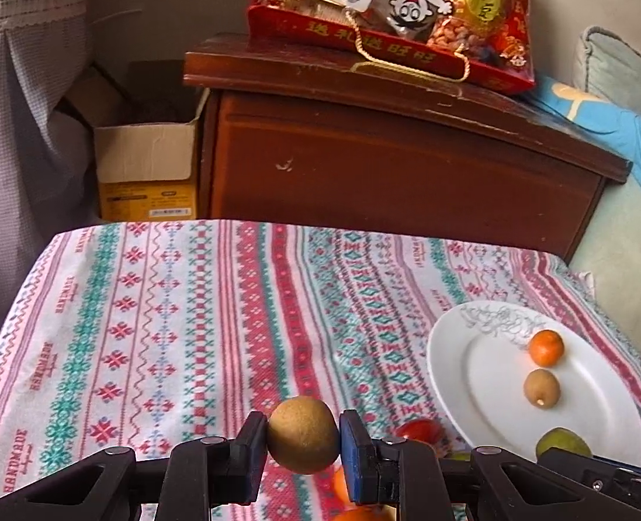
Which lies at the greater depth: the point at 125,9 or the point at 257,217?

The point at 125,9.

Find the depth of the point at 268,476. [inches]

8.2in.

Compute the depth of the point at 87,142 in camera coordinates. [inches]

18.3in.

What's the distance from my viewpoint to the point at 496,248? [inches]

18.2in.

What distance separates the point at 144,133 from the camera? [inches]

18.6in.

Tell me the distance from the camera to the point at 382,202. [inches]

16.8in.

